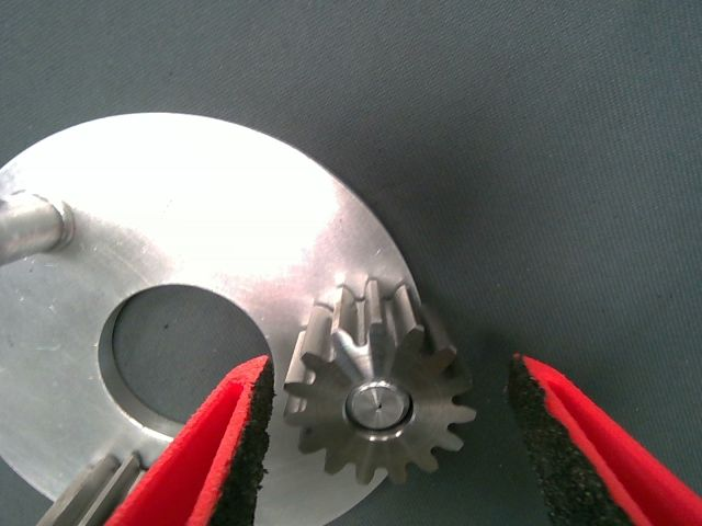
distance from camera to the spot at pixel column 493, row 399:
13.0 centimeters
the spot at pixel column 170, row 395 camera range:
12.8 centimeters
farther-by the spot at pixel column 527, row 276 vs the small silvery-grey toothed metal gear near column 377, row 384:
2.7 centimeters
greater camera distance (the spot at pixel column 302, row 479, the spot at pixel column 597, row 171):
the spot at pixel column 302, row 479
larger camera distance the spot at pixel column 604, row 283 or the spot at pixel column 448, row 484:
the spot at pixel column 448, row 484
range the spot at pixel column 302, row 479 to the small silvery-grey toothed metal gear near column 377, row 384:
6.0 centimeters
